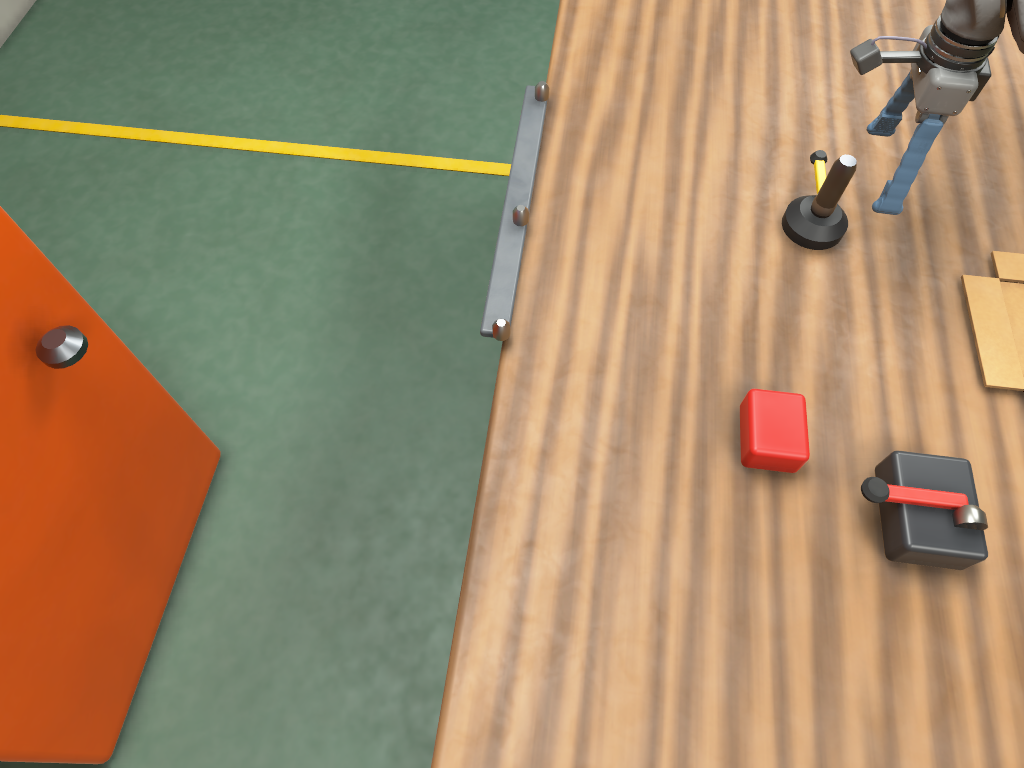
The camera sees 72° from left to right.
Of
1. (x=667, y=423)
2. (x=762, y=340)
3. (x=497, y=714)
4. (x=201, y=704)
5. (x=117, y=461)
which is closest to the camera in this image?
(x=497, y=714)

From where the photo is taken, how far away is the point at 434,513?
1.691m

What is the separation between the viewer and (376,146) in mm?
2291

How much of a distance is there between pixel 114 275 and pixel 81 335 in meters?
1.095

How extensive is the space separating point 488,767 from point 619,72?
107.9 centimetres

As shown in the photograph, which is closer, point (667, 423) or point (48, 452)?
point (667, 423)

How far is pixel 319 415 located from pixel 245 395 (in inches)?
8.25

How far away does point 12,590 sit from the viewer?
43.48 inches

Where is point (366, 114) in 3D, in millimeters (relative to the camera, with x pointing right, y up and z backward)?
(-487, 902, -2365)

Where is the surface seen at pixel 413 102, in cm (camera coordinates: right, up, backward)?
(-33.3, 95.3, -239.3)

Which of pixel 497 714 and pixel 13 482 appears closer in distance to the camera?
pixel 497 714

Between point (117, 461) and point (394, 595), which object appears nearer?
point (117, 461)

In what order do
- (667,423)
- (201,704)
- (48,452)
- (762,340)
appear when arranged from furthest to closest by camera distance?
(201,704) → (48,452) → (762,340) → (667,423)

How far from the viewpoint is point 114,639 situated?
4.564ft

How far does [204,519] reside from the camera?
1.685m

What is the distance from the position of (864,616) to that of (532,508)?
0.386 metres

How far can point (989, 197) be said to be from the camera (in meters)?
1.082

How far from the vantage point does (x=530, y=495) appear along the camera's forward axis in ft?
2.790

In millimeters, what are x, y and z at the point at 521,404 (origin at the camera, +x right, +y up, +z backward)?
(12, -26, -910)

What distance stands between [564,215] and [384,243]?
44.79 inches

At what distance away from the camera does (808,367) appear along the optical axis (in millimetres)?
936

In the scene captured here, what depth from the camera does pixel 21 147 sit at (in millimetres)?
2292

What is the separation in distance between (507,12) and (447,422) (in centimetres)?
170.1
